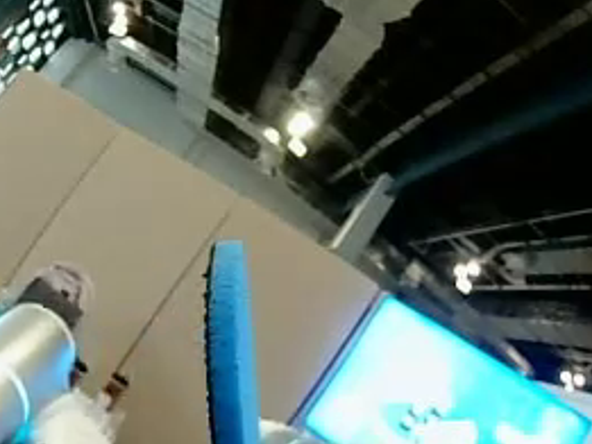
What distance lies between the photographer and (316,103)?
20.154ft

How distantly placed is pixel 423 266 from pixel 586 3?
5.401 m

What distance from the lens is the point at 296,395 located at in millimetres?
2092

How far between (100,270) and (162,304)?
35.0 centimetres

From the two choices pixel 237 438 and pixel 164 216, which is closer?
pixel 237 438

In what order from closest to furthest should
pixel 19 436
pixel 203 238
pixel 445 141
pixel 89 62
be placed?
pixel 19 436, pixel 203 238, pixel 445 141, pixel 89 62

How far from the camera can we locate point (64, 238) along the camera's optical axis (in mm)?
2176

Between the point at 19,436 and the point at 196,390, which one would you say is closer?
the point at 19,436

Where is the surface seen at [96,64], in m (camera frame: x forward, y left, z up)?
(7.713, 3.415, 2.942)

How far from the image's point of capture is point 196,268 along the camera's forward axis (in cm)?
221.1

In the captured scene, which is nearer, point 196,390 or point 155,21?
point 196,390

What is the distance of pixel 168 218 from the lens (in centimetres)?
227.0

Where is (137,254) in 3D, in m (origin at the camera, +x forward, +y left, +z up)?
(2.199, 0.754, -0.142)

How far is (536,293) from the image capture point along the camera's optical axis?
7.003 metres

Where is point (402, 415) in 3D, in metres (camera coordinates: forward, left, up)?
(1.767, -0.438, -0.755)

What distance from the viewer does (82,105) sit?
239.6cm

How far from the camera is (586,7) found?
3.534 m

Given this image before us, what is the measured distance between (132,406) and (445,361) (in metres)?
1.385

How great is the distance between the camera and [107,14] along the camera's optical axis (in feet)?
23.715

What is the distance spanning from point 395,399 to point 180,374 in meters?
0.968

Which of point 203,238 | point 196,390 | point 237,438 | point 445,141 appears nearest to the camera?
point 237,438

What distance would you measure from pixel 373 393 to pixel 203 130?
6669 millimetres

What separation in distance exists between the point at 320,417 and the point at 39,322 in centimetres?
165.6
